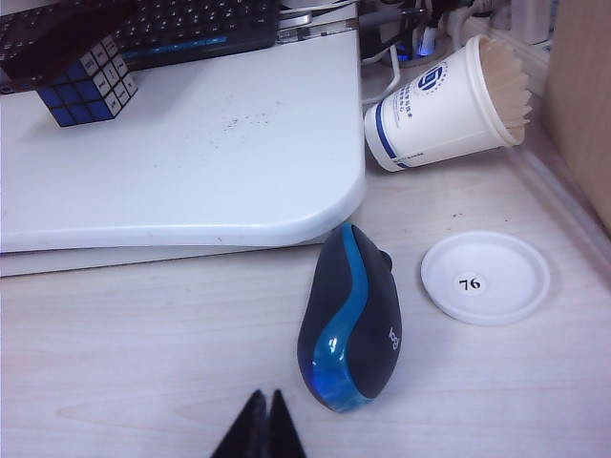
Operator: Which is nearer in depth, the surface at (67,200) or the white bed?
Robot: Not in the image.
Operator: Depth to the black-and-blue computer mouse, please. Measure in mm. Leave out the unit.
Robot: 195
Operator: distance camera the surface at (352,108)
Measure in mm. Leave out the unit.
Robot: 326
